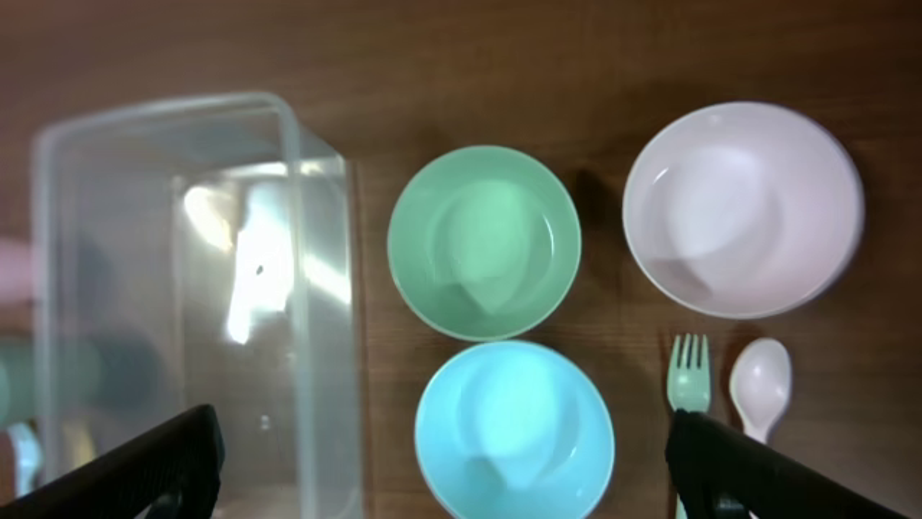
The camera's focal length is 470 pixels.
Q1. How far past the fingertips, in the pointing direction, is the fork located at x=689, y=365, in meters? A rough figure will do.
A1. 0.17 meters

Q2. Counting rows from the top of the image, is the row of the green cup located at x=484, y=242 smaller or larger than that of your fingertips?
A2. Smaller

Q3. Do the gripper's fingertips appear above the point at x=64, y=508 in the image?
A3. Yes

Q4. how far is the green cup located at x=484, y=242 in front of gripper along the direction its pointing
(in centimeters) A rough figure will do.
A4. 23 centimeters

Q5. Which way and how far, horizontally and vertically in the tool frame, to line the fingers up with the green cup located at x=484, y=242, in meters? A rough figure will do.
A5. Right 0.02 meters; down 0.05 meters

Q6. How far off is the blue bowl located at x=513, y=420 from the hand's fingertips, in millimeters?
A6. 239 millimeters

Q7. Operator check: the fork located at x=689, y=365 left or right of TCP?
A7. Right

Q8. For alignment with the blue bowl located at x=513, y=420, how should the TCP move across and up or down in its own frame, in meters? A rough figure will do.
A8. Right 0.04 meters; down 0.16 meters

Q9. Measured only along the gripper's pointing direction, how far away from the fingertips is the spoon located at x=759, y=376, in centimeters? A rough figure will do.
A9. 15 centimeters

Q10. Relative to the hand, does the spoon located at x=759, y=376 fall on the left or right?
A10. Right

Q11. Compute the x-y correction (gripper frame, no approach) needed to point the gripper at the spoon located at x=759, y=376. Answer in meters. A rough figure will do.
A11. Right 0.18 meters; down 0.11 meters

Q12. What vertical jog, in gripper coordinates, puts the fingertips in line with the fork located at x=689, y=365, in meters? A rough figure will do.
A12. Down 0.11 meters

